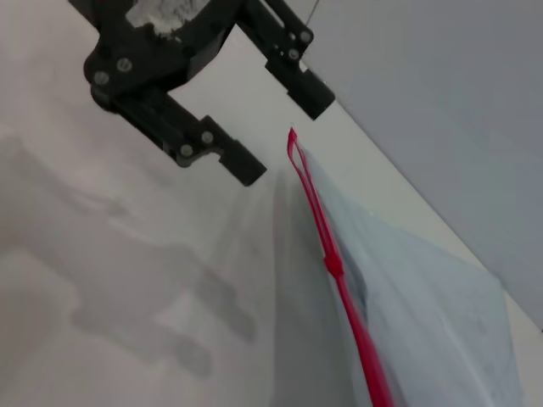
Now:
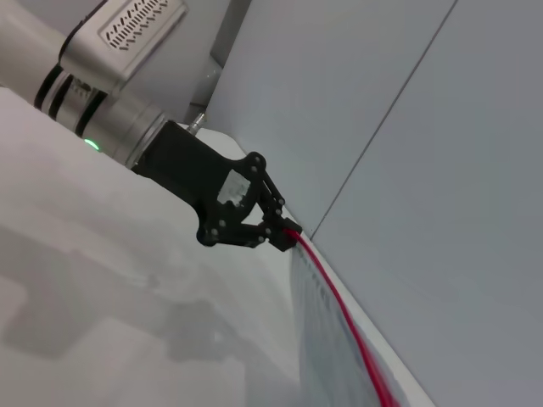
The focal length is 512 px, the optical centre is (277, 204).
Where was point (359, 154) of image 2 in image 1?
out of view
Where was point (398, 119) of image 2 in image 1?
out of view
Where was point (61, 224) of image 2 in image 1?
out of view
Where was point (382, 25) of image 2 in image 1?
out of view
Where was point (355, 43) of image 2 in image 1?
out of view
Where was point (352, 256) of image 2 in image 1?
[346, 66]
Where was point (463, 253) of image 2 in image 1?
[481, 36]
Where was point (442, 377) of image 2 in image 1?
[451, 187]
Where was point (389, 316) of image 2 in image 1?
[389, 129]
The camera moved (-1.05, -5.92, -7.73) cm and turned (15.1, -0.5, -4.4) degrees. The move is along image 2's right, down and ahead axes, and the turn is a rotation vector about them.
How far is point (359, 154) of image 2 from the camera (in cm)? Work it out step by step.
In image 1: out of view, so can't triangulate
Depth by eye ≈ 65.6 cm
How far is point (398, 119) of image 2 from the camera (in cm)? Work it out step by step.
In image 1: out of view, so can't triangulate
Depth by eye ≈ 60.8 cm
